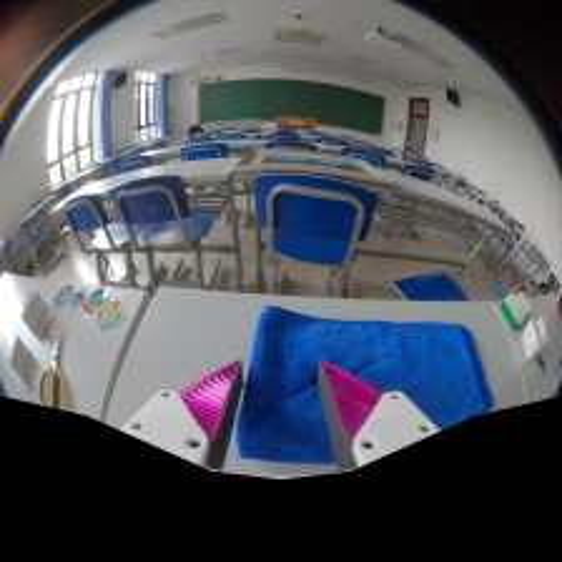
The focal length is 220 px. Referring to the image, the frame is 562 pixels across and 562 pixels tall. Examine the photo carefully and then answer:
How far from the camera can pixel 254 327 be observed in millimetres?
238

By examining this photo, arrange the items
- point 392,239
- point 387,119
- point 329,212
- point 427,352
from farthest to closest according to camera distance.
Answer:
point 387,119 > point 392,239 > point 329,212 > point 427,352

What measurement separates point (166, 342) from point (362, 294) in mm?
1382

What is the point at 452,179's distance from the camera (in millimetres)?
2915

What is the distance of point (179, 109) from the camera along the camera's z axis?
171.82 inches

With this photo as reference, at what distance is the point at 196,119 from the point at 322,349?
7.035 m

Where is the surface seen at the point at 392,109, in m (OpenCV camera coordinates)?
(3.485, -5.359, 4.504)

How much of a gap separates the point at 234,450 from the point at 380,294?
1.484m

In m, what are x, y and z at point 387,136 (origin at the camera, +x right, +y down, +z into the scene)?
(3.383, -4.571, 5.235)

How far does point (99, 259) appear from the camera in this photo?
1.027 meters

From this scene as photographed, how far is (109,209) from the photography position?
0.762m

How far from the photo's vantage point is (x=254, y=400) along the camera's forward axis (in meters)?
0.159

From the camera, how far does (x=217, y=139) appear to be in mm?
2005

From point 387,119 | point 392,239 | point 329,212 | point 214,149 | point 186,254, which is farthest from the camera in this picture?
point 387,119

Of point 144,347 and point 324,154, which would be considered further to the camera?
point 324,154

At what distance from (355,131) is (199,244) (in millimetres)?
6587

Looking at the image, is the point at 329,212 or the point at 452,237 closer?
the point at 329,212

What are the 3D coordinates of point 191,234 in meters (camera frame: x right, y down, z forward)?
(-0.430, -0.220, 0.982)

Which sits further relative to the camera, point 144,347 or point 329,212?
point 329,212

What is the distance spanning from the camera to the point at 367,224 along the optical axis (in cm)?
65.1

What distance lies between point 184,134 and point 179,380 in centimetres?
713.2

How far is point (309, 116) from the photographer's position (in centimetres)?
495.5

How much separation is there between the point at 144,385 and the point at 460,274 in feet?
7.092
